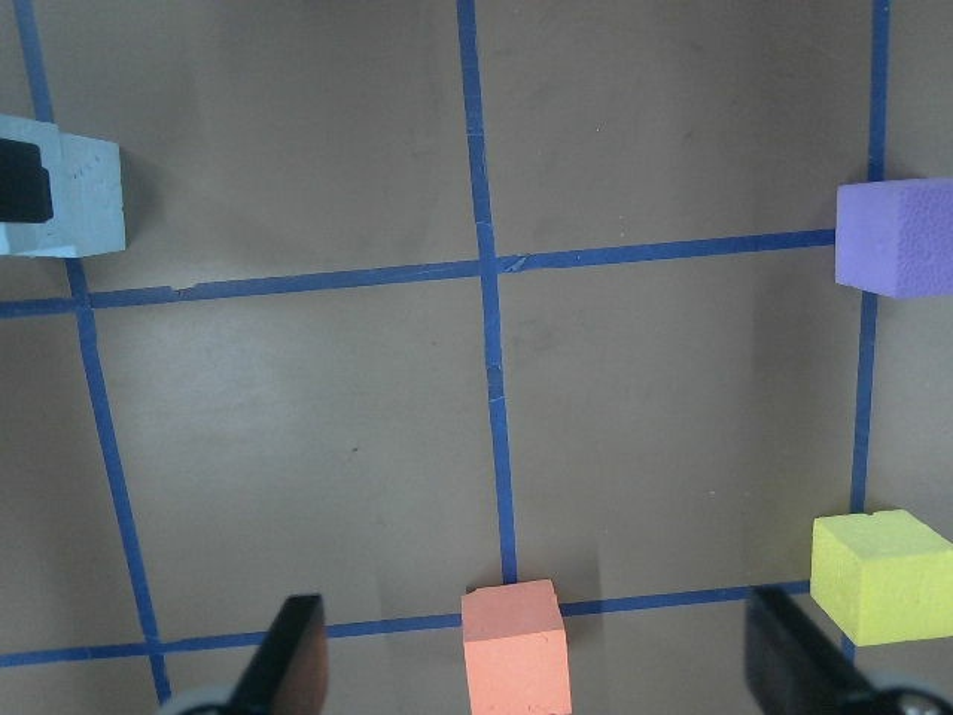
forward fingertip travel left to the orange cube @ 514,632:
24 cm
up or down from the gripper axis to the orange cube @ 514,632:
down
